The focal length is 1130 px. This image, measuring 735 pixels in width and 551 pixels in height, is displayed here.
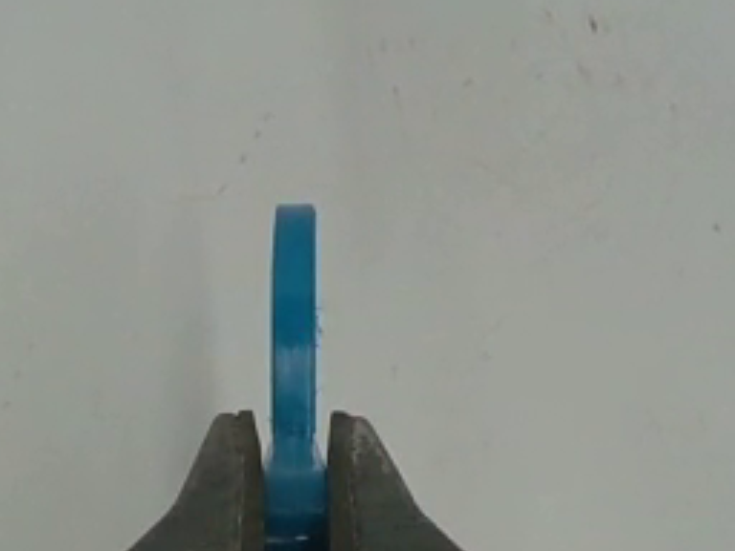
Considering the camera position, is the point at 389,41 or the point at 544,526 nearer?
the point at 544,526

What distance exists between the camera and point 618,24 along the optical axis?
58.0cm

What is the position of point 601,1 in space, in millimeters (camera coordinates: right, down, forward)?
(118, -140, 588)

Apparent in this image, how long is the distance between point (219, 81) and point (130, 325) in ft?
0.46

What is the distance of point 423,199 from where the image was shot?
1.760 ft

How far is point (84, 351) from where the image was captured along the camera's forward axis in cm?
50.7

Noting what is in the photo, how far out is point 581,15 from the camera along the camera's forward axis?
1.916ft

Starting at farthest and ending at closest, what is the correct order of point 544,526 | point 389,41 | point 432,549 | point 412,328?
point 389,41
point 412,328
point 544,526
point 432,549

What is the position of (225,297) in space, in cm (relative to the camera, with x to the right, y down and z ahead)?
(-6.6, 0.9, 51.6)

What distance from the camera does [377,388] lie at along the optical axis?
1.617 ft

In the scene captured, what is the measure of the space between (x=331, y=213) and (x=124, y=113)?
122 mm

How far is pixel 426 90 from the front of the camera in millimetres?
565

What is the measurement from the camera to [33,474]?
1.579ft

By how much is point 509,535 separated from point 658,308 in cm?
12.3

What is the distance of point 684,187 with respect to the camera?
1.754ft

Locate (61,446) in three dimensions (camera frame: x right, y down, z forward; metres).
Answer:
(-0.135, 0.074, 0.487)

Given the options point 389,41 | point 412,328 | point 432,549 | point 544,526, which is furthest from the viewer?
point 389,41

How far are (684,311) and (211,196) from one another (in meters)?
0.22

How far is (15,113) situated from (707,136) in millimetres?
342

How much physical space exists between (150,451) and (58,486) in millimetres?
42

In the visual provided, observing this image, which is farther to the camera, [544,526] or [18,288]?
[18,288]

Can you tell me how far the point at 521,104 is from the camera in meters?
0.56

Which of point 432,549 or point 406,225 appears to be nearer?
point 432,549
